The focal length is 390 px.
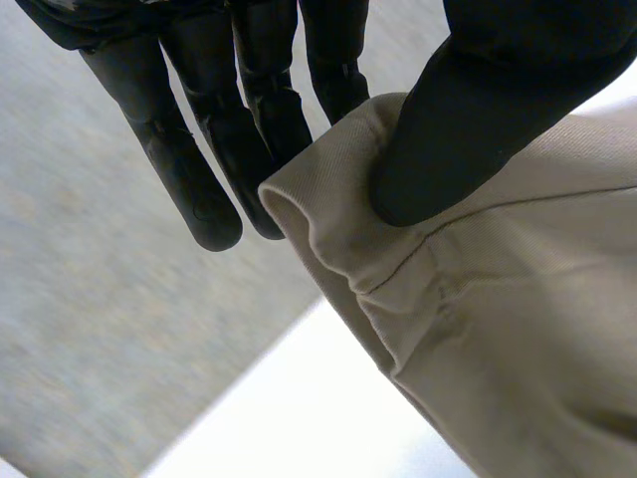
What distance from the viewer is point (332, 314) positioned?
65.0cm

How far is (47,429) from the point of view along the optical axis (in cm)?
59.9

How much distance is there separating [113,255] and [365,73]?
1.851 ft

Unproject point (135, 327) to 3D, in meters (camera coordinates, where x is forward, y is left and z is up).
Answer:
(0.636, 0.300, -0.139)

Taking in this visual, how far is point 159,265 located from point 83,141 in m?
0.225

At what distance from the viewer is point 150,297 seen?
0.642m

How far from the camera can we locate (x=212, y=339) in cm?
67.6

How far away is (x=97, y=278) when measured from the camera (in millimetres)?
616

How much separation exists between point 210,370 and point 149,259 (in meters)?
0.218

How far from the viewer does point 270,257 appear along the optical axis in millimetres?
706

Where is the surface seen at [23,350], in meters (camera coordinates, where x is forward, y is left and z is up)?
(0.586, 0.448, -0.163)

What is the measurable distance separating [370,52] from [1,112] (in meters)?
0.626

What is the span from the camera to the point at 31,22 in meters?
0.576

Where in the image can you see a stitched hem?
[398, 289]

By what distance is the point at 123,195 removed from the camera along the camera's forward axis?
2.054ft
